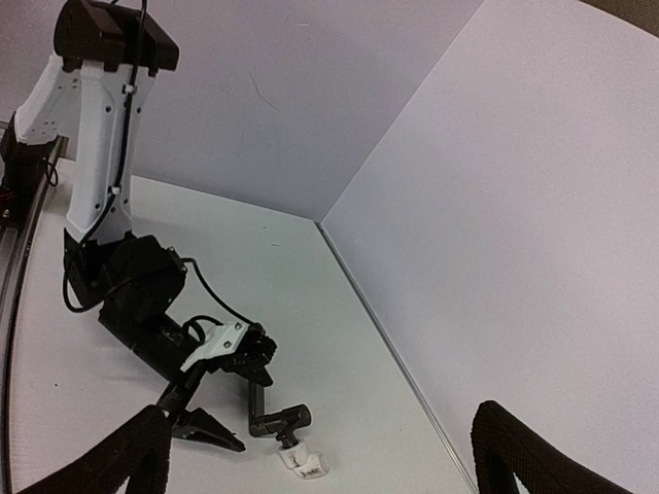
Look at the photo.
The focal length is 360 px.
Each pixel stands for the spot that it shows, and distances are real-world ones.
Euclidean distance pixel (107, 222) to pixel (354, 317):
579 mm
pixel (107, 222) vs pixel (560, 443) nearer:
Pixel (107, 222)
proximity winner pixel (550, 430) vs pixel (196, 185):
Pixel (550, 430)
